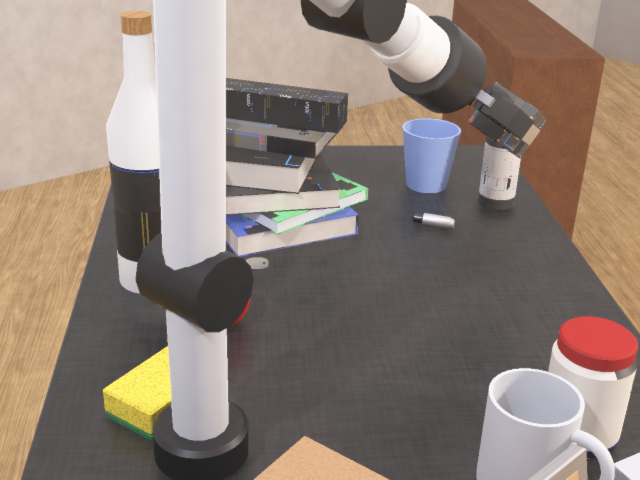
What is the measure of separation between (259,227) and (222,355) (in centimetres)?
39.3

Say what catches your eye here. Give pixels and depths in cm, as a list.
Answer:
- jar [597, 373]: 70.9 cm
- plug [434, 220]: 113.1 cm

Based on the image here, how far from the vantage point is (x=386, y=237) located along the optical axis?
111.0 cm

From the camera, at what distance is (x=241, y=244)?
104.9cm

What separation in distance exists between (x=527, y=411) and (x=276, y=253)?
0.42m

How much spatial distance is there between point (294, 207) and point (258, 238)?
2.32 inches

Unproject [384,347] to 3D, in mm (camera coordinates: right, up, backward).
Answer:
(66, -110, -893)

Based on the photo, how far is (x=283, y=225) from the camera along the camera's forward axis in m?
1.05

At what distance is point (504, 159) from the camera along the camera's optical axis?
3.801 ft

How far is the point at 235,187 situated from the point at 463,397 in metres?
0.40

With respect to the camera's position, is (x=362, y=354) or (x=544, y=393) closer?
(x=544, y=393)

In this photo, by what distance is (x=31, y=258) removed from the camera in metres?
2.59

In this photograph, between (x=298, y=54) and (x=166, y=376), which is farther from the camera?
(x=298, y=54)

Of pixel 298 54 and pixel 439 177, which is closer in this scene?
pixel 439 177

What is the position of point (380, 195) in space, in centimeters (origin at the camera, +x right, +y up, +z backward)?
(8.5, 6.2, -122.3)

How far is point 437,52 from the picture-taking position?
792 mm

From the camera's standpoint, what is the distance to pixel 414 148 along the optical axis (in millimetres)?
1204

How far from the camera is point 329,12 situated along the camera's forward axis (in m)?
0.70
